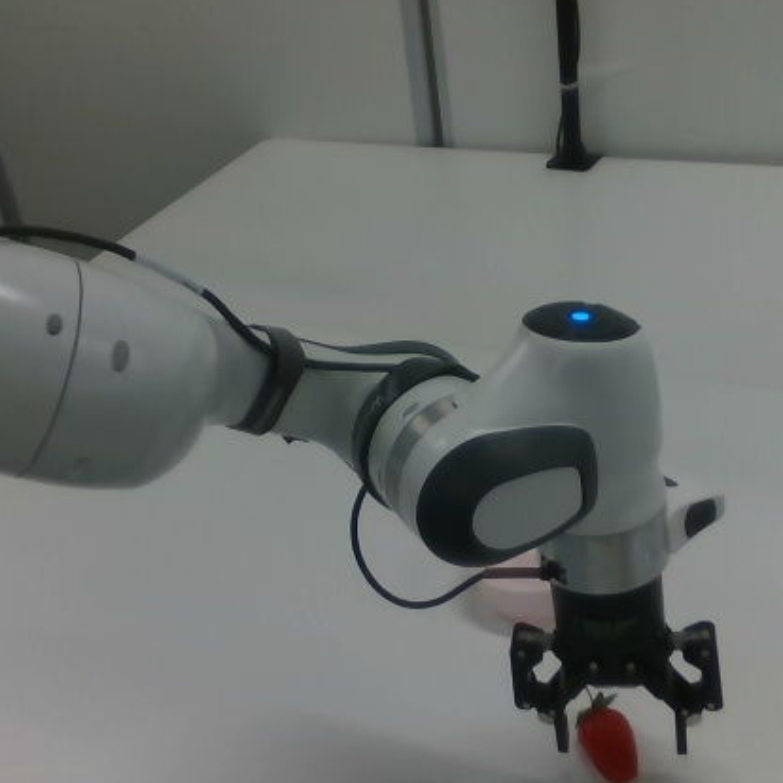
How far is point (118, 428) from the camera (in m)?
0.528
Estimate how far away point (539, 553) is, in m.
0.747
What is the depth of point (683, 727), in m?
0.811
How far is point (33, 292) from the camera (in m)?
0.511
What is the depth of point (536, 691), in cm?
83.0
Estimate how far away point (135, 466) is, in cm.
54.6
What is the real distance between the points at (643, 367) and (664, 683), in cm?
24.9
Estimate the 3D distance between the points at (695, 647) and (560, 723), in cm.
11.7
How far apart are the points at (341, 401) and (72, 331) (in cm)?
23.7
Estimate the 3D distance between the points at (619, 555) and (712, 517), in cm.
9.4
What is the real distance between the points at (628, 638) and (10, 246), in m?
0.456
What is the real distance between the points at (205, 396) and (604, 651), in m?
0.341
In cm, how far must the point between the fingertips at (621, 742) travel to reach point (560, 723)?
5.2
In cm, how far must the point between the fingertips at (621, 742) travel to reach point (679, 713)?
6.1
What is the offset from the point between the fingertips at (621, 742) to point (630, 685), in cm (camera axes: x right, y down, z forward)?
-0.1, -5.2, -4.3
